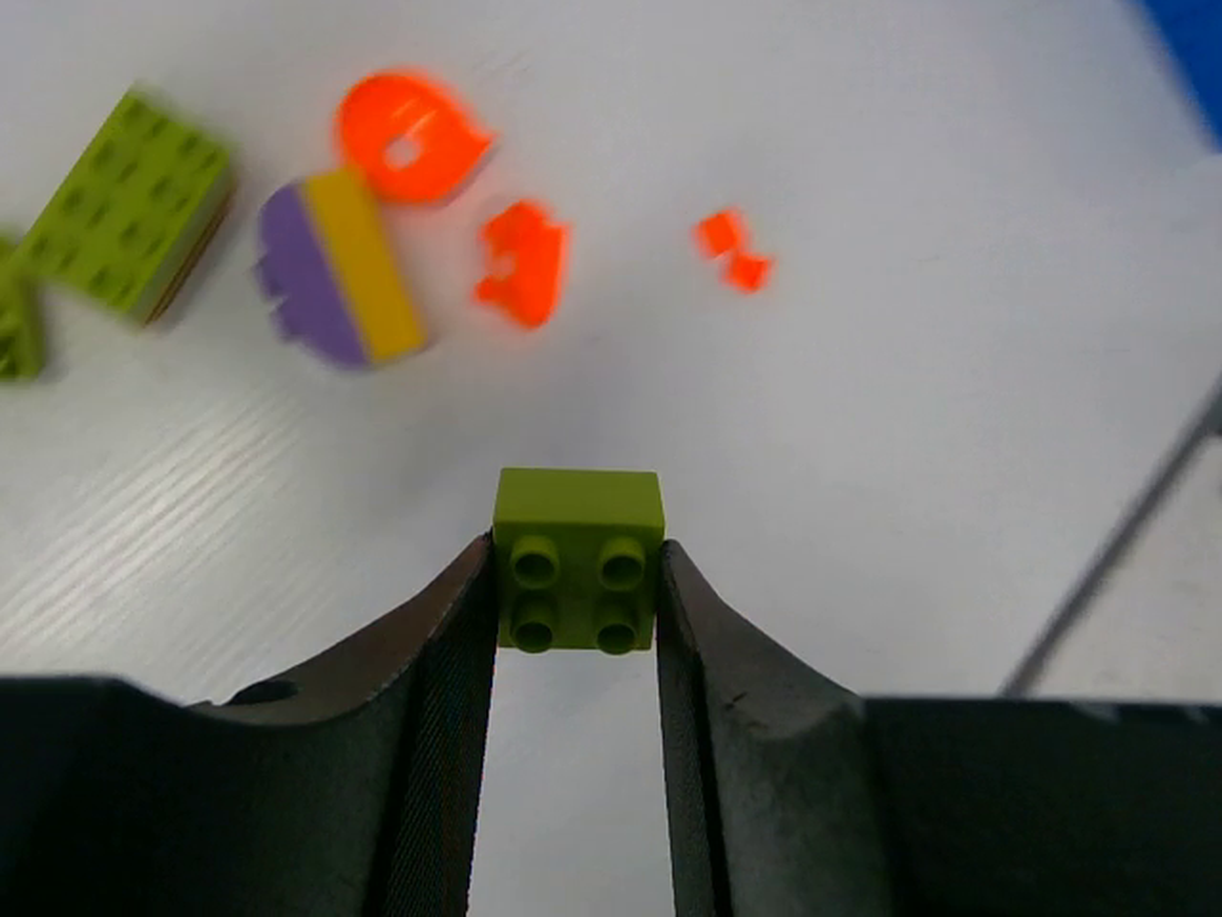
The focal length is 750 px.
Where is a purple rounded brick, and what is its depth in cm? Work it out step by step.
Position in the image: (294, 276)
Endpoints: (265, 205), (330, 360)
Apparent size = sqrt((330 - 265)**2 + (360 - 205)**2) = 168 px
Physical size ~ 5.4 cm
Distance from the camera = focal length * physical size / apparent size = 750 * 5.4 / 168 = 24.1 cm
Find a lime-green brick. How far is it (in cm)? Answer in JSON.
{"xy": [575, 533], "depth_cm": 13.4}
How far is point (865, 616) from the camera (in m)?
0.359
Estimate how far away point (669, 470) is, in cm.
32.4
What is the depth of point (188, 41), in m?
0.260
